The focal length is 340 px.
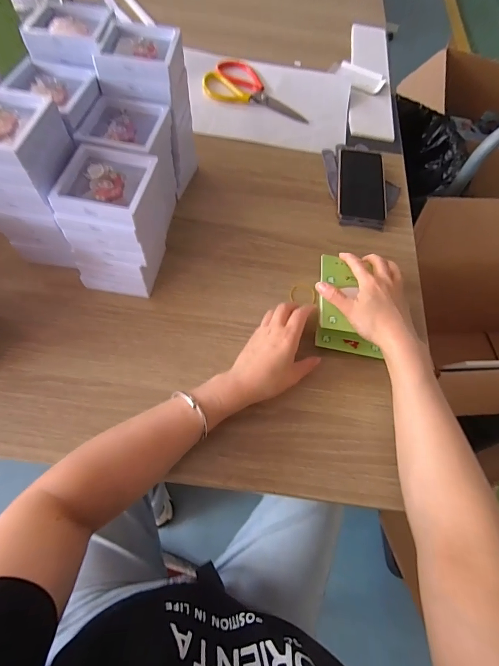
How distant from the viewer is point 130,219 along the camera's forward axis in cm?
34.6

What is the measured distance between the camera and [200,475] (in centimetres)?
36.0

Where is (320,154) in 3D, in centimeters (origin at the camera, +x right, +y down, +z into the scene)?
(12.8, -32.0, 61.4)

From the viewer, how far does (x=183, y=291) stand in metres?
0.469

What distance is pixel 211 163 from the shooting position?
0.587m

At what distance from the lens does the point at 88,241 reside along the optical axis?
382 millimetres

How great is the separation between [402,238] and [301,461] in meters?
0.371

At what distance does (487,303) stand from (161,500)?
1.171m

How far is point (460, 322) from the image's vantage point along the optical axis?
1.191 m

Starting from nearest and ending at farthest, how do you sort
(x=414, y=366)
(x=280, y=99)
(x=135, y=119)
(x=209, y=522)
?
1. (x=414, y=366)
2. (x=135, y=119)
3. (x=280, y=99)
4. (x=209, y=522)

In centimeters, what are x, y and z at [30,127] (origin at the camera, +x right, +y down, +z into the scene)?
(-20.9, -19.6, 32.6)

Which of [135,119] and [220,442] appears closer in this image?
[220,442]

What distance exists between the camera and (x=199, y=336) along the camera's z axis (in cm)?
44.2

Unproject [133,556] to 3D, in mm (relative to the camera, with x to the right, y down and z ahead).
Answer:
(-177, 343, 523)

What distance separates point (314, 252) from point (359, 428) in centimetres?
25.4

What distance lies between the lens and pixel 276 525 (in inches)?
22.06

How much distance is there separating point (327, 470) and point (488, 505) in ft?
0.478

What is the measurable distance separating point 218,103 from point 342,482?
0.676 m

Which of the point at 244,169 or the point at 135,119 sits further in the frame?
the point at 244,169

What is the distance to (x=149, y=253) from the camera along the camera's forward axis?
0.407 metres

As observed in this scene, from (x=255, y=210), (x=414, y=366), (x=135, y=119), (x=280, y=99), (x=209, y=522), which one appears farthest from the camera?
(x=209, y=522)

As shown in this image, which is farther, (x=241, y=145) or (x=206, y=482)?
(x=241, y=145)

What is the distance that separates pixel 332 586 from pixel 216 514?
0.362 m
